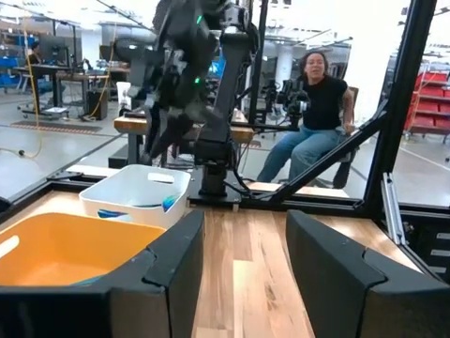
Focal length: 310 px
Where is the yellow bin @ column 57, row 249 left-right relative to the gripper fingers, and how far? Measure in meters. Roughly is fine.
Roughly 0.24 meters to the left.
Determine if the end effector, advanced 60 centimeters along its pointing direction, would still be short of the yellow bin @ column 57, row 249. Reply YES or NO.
NO
